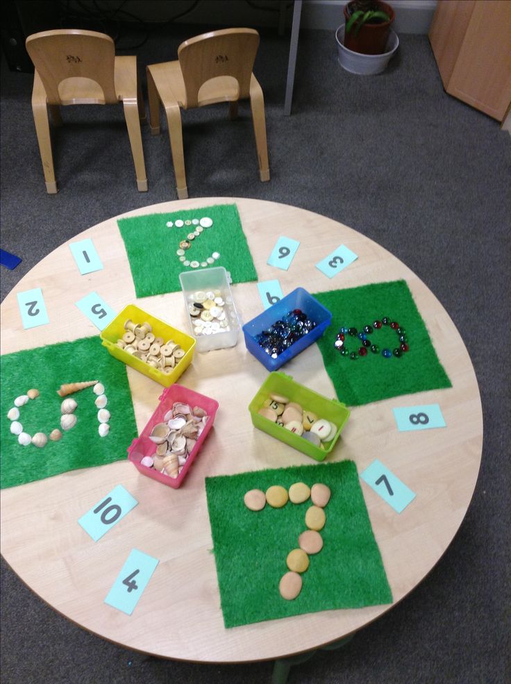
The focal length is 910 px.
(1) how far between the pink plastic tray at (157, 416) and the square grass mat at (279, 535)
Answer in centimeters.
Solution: 30.4 cm.
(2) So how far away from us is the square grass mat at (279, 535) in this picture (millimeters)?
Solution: 1576 mm.
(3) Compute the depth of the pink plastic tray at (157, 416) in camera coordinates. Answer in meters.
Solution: 1.645 m.
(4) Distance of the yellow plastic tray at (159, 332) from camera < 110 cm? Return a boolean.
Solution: False
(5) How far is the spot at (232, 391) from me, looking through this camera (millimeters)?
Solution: 1711 mm.
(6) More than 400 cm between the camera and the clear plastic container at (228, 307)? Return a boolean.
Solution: False
